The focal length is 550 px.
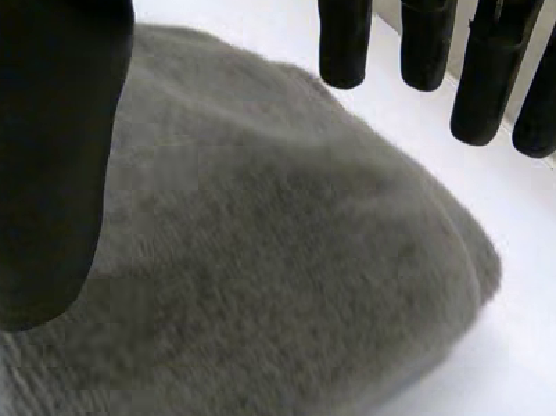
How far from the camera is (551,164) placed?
62.0cm

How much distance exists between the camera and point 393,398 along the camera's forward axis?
279 millimetres

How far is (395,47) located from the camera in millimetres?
754

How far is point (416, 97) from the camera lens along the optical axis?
2.071ft

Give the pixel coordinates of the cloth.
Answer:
[278, 284]

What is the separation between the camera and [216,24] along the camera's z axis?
596 mm
